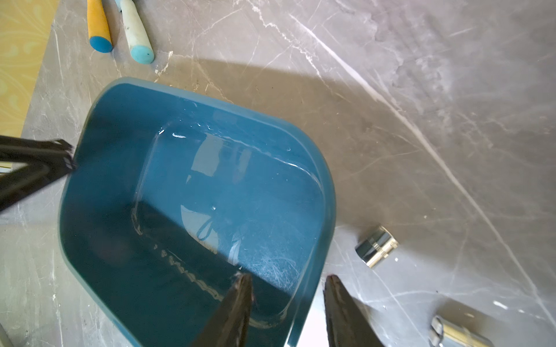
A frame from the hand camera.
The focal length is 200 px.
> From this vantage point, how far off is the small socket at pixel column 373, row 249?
13.3 cm
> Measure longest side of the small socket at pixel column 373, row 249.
2.5 cm
